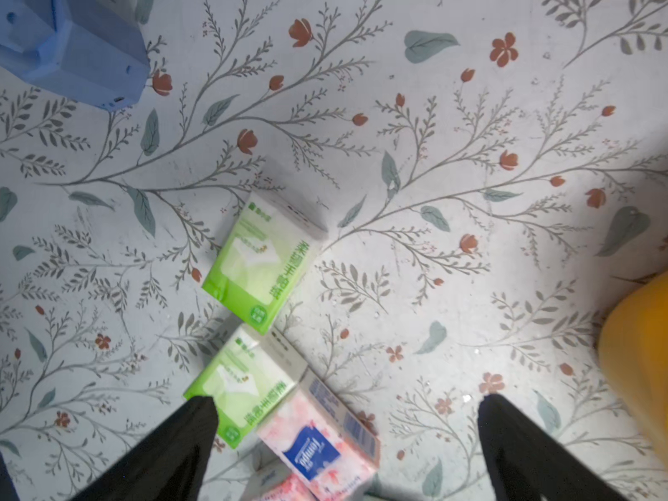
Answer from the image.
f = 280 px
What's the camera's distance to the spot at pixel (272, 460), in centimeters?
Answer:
The distance from the camera to the spot at pixel (272, 460) is 23.0 centimeters.
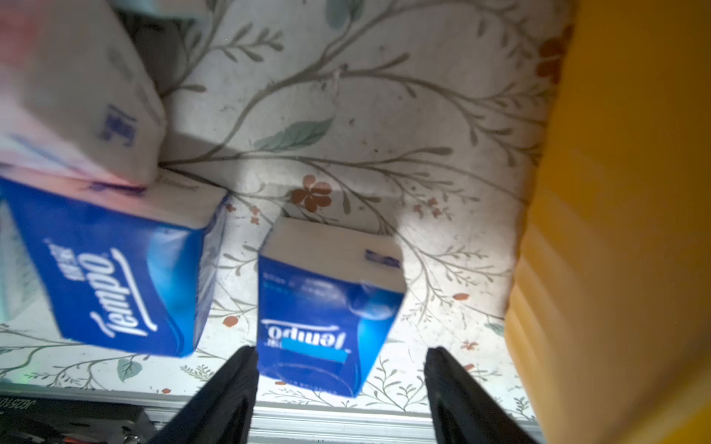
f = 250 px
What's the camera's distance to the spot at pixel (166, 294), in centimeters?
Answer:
The distance from the camera to the spot at pixel (166, 294) is 8.8 centimeters.
